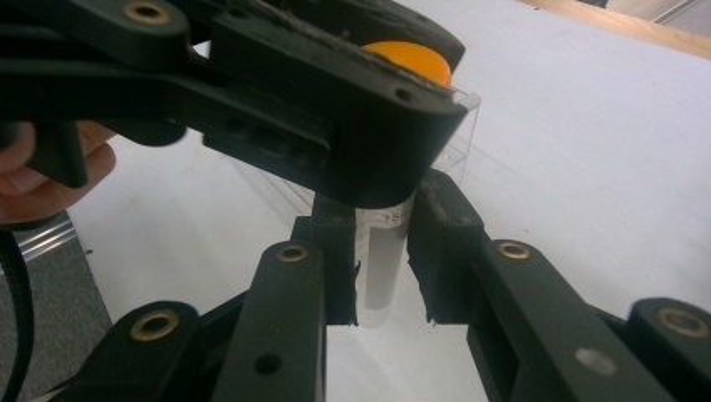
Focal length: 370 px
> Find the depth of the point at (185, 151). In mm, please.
280
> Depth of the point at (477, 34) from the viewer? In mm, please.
381
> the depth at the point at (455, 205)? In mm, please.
90
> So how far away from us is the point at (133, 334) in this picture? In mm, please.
62
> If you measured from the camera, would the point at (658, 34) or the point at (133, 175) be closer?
point at (133, 175)
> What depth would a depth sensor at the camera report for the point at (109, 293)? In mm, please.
204
